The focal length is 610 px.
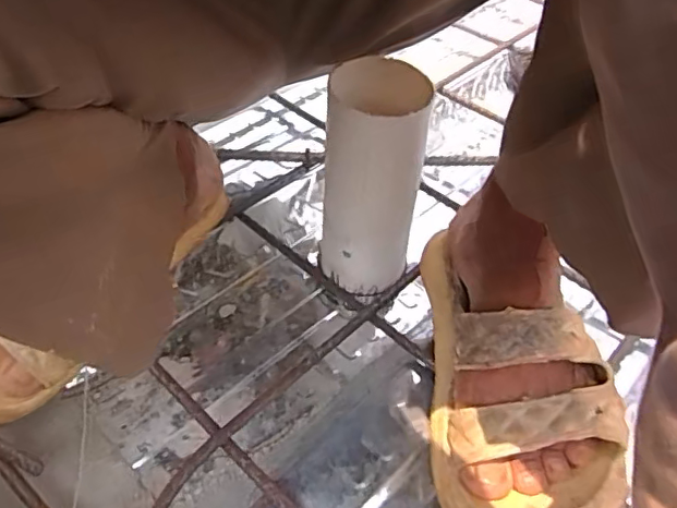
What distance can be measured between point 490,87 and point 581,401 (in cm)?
52.7

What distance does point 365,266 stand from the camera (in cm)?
50.3

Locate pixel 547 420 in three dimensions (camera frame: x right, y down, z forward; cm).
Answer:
(11.6, 9.2, 34.5)

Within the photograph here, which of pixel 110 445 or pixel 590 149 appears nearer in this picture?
pixel 590 149

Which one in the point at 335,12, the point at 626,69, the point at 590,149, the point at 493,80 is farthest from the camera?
the point at 493,80

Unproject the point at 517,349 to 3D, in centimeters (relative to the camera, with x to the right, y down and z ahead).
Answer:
(10.4, 5.5, 35.8)

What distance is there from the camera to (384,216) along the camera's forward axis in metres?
0.464

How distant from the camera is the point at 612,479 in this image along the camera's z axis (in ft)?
1.104

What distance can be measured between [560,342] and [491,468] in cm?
8.4

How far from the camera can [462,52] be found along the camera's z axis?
2.616ft

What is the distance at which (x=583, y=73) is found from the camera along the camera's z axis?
273 mm

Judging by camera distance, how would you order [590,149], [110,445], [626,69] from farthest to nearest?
[110,445], [590,149], [626,69]

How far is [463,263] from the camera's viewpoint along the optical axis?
43.7 centimetres

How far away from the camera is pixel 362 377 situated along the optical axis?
0.495 m

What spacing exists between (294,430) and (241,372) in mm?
64

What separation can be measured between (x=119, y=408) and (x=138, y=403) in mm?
15

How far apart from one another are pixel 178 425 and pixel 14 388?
0.386ft

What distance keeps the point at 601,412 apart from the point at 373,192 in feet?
0.673

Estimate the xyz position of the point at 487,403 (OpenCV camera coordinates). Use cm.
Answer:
(8.6, 8.7, 35.9)

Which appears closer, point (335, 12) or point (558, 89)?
point (558, 89)

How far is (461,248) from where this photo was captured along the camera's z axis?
0.445 metres

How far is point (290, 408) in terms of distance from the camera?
0.469 metres

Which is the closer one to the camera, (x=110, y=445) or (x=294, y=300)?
(x=110, y=445)
